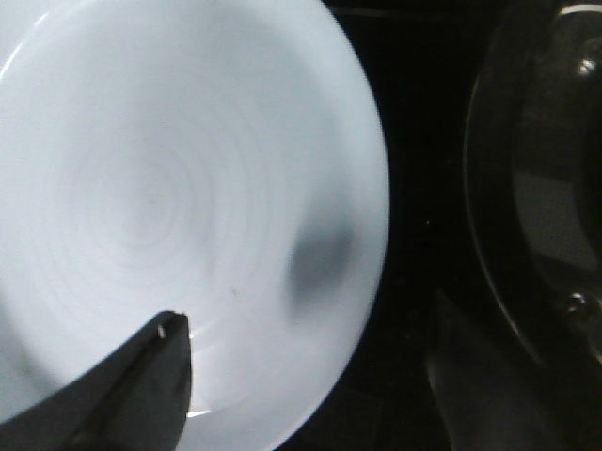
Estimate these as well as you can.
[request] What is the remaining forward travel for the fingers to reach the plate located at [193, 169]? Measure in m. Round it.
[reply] ~0.06 meters
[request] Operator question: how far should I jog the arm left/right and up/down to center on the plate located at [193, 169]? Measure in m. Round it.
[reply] left 0.04 meters, up 0.03 meters
